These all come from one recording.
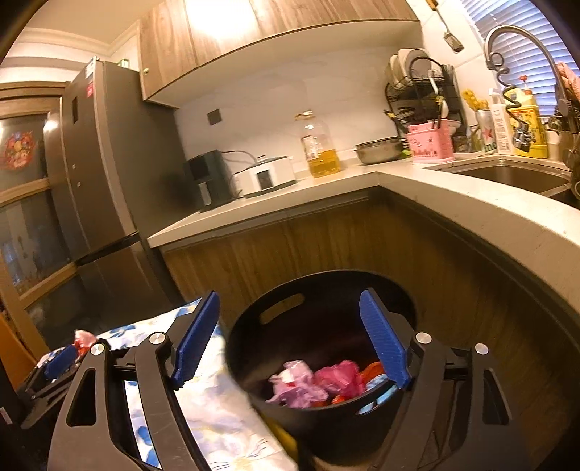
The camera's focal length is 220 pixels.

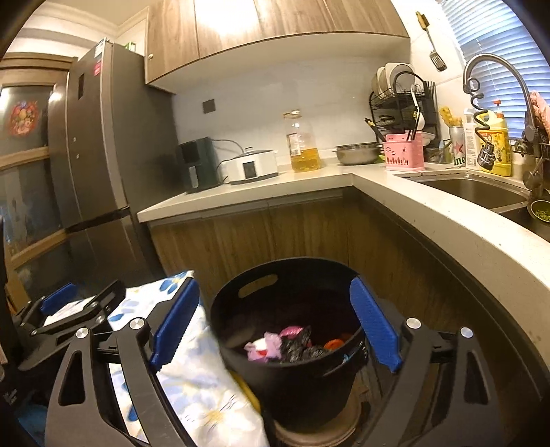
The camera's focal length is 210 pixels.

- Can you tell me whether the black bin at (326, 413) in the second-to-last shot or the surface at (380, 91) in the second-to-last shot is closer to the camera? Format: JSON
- {"result": "black bin at (326, 413) in the second-to-last shot"}
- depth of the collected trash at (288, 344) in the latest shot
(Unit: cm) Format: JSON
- {"result_cm": 33.3}
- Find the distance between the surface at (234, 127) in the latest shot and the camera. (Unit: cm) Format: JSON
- {"result_cm": 125.1}
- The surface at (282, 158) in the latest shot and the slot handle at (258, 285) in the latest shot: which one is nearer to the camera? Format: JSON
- {"result": "slot handle at (258, 285) in the latest shot"}
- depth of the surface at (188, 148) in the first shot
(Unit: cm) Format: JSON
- {"result_cm": 128.1}
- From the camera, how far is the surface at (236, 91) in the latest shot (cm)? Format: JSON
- {"result_cm": 117.5}
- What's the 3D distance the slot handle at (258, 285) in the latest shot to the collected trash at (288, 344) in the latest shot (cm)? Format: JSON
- {"result_cm": 12.3}
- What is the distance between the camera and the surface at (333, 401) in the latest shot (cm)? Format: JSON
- {"result_cm": 22.7}
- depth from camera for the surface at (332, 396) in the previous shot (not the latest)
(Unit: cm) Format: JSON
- {"result_cm": 28.2}
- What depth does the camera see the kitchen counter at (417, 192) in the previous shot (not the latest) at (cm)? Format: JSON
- {"result_cm": 39.0}
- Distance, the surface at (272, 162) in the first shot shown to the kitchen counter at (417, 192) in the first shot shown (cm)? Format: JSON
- {"result_cm": 71.6}
